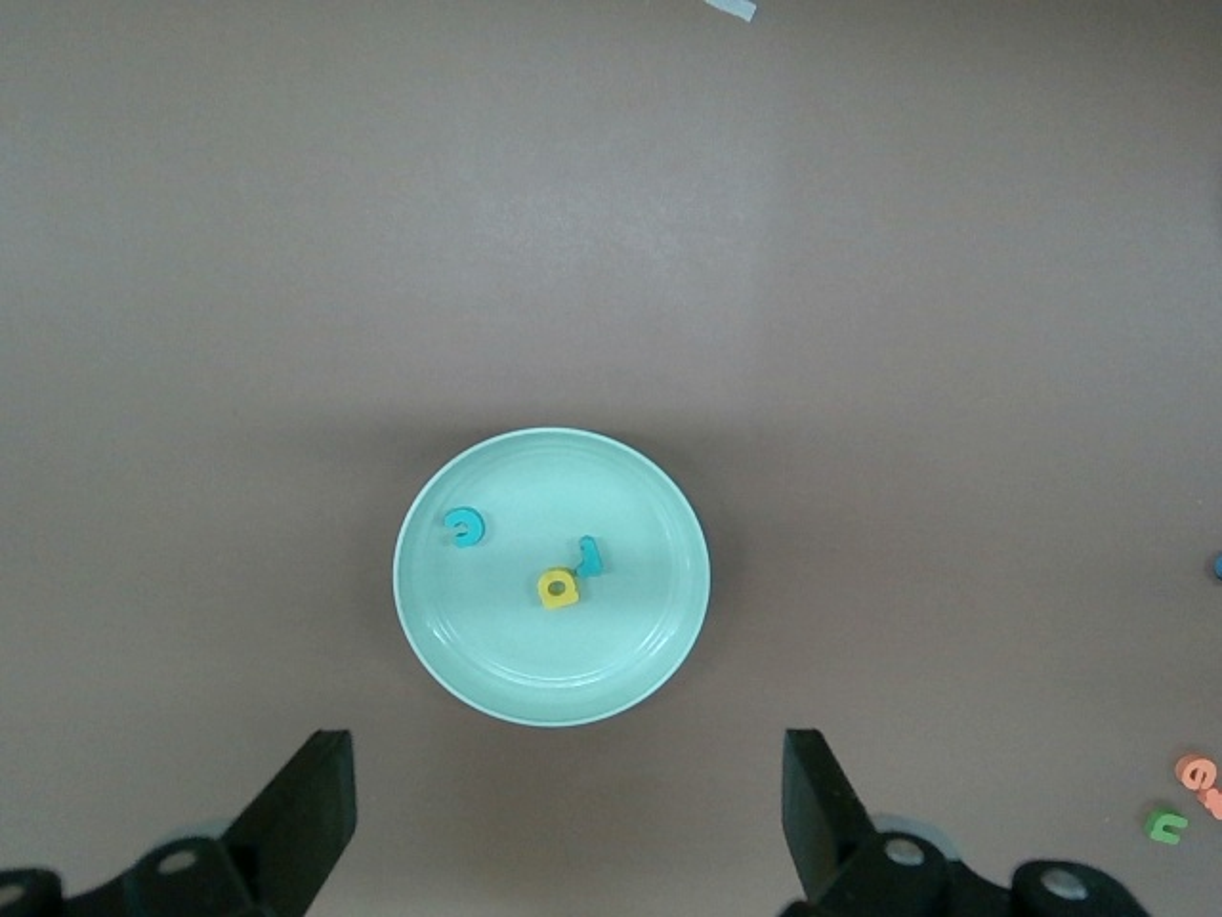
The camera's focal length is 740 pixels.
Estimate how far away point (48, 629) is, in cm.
48.1
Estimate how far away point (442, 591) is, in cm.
48.1
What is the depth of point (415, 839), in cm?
52.5
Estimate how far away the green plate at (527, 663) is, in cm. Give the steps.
True size ~ 19.7 cm
Edge pixels: (394, 576), (709, 576)
Size in pixels = 709 - 394 = 315 px
Distance from the camera = focal length * true size / size in pixels = 740 * 19.7 / 315 = 46.3 cm
